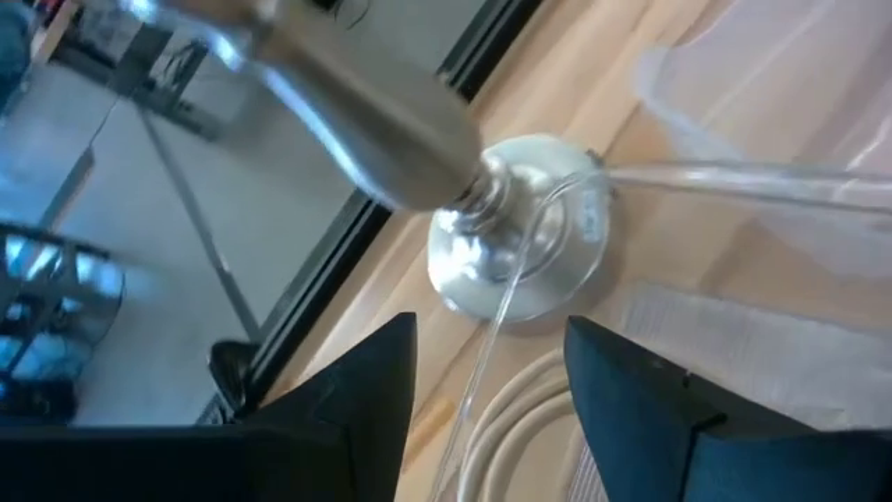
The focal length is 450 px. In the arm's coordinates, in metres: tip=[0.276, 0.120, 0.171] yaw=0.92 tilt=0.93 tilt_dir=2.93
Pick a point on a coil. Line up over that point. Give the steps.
Coil: at (521, 412)
Where the gripper would land: (632, 417)
Offset right in the image ≈ -0.065 m
Offset up in the image ≈ 0.007 m
Image right, in the arm's axes = (cos(yaw), sin(yaw)) = (cos(0.92), sin(0.92)) = (0.606, 0.796)
Image up, in the arm's axes = (-sin(yaw), cos(yaw)) = (-0.796, 0.606)
Move = offset right × image right + offset up × image up = -0.065 × (0.606, 0.796) + 0.007 × (-0.796, 0.606) = (-0.045, -0.047) m
Target = tip + move = (0.276, 0.120) + (-0.045, -0.047) = (0.231, 0.073) m
Length of the move = √((-0.045)² + (-0.047)²) = 0.065 m
Lined up already (within 0.02 m)? 0.065 ≥ 0.02, so no
